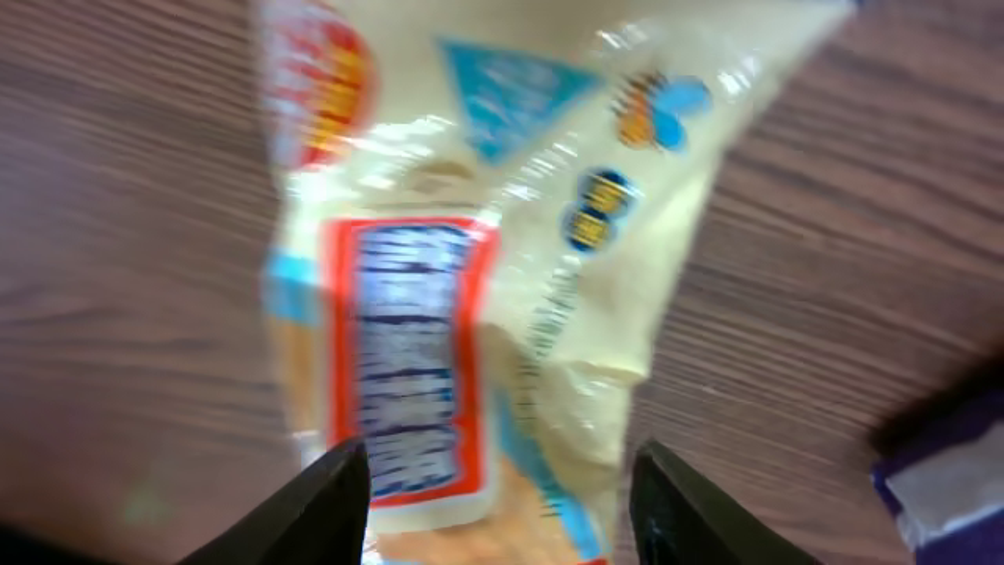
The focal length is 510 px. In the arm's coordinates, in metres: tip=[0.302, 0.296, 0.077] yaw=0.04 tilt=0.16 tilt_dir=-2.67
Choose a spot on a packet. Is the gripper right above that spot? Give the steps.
Packet: at (469, 269)
Going straight down, the gripper lands at: (524, 324)
Offset right in the picture ≈ -0.014 m
Offset up in the picture ≈ 0.016 m
Picture right, in the arm's axes = (cos(yaw), sin(yaw)) = (cos(0.04), sin(0.04)) = (0.999, 0.040)
Picture up, in the arm's axes = (-sin(yaw), cos(yaw)) = (-0.040, 0.999)
Move = offset right × picture right + offset up × picture up = -0.014 × (0.999, 0.040) + 0.016 × (-0.040, 0.999) = (-0.015, 0.015) m
Target = tip + move = (0.302, 0.296) + (-0.015, 0.015) = (0.287, 0.311) m
Distance to move = √((-0.015)² + 0.015²) = 0.021 m
Lined up (within 0.02 m)? 0.021 ≥ 0.02, so no
